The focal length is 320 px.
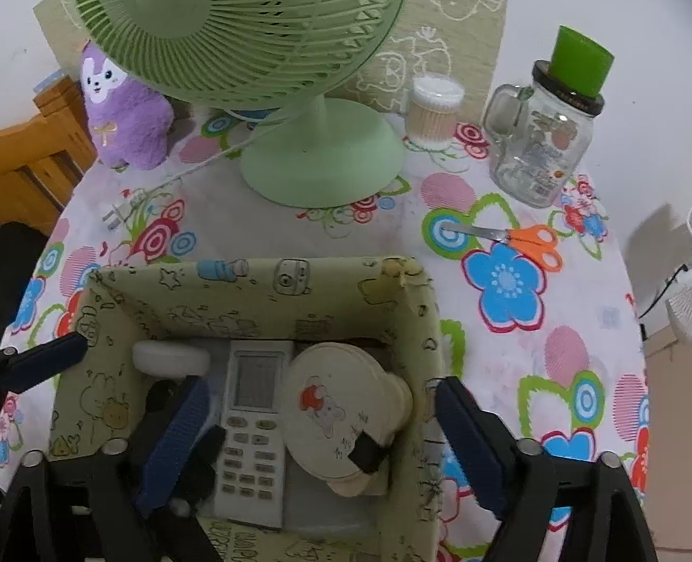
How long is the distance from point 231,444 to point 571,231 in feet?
1.20

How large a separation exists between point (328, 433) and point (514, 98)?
1.024 ft

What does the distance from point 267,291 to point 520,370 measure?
0.642 feet

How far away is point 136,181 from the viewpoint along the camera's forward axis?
0.32 meters

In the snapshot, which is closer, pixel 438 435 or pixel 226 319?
pixel 438 435

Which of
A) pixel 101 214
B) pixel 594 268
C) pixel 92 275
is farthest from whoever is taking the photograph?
pixel 101 214

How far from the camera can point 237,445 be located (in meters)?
0.17

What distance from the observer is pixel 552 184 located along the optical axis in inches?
9.93

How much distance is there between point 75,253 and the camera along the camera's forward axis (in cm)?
27.2

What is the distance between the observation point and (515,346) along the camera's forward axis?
22.6cm

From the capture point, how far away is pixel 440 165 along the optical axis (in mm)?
318

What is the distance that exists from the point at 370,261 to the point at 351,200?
0.16 meters

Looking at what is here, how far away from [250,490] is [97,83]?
0.42m

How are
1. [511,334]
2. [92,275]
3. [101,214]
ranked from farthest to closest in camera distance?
[101,214], [511,334], [92,275]

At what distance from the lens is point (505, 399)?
0.678 feet

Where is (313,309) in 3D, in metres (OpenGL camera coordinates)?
(-0.017, -0.015, -0.168)

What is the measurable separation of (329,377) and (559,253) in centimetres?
25.6

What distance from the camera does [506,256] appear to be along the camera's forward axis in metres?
0.27

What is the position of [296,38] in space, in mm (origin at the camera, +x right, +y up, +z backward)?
(-21, 116, -120)

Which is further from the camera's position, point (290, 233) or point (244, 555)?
point (290, 233)

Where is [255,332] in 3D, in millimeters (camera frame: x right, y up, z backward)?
(-57, -32, -195)

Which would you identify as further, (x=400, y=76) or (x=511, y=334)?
(x=400, y=76)

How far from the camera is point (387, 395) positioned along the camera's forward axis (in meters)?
0.14
